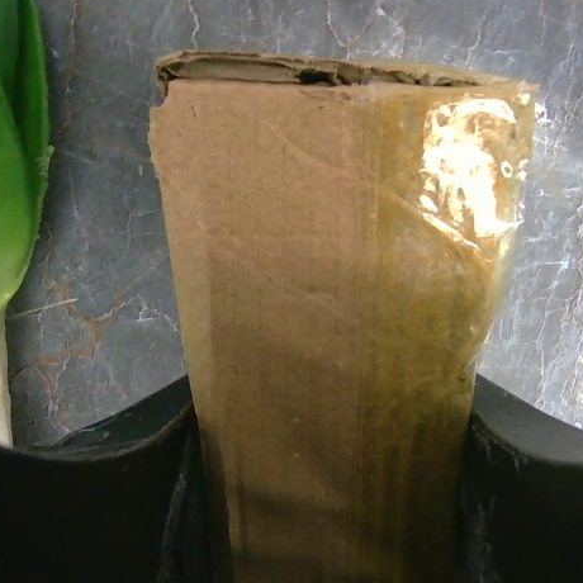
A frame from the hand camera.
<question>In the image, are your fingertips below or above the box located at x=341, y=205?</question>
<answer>below</answer>
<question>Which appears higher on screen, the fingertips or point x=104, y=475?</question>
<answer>the fingertips</answer>
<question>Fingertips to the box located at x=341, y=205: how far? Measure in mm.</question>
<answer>83 millimeters</answer>
